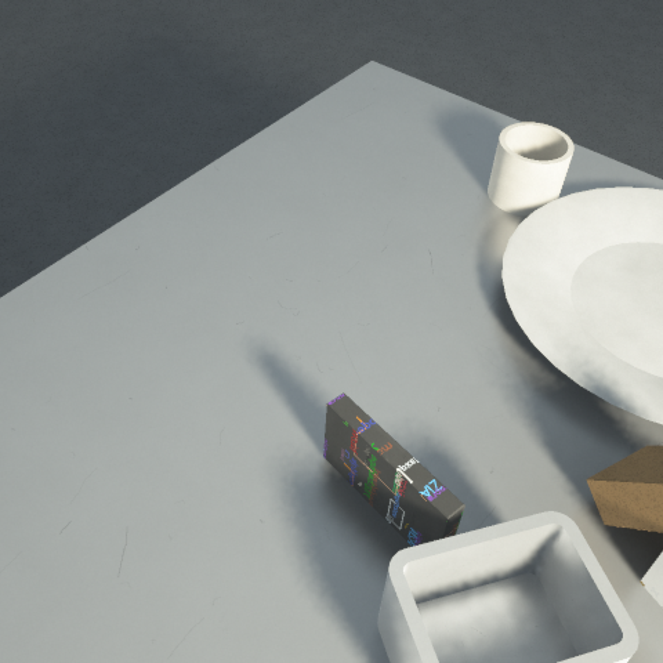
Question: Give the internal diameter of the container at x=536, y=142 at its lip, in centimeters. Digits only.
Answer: 5.3

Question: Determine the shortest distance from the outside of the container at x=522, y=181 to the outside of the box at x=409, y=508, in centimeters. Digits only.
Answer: 29.1

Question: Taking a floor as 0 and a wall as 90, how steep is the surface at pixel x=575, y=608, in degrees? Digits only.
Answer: 90

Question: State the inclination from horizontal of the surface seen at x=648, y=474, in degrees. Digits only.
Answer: 52

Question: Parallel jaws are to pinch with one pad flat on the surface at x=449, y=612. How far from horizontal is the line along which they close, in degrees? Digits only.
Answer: 90

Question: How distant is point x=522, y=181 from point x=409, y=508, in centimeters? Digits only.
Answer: 33.3

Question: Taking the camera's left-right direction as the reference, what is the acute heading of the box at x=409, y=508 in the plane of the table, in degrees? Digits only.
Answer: 49

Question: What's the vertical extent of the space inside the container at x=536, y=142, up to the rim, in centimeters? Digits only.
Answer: 5.2

